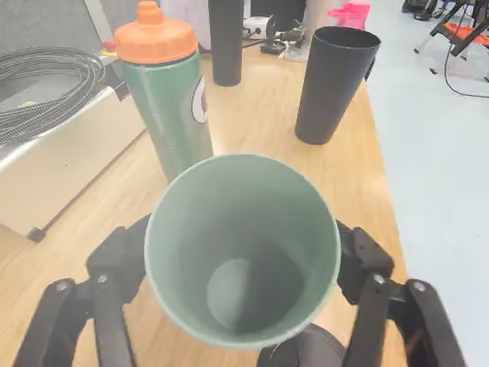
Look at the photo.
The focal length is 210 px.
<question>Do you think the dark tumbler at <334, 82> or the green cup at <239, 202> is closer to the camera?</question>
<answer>the green cup</answer>
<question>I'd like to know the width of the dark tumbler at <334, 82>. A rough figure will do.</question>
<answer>about 75 millimetres</answer>
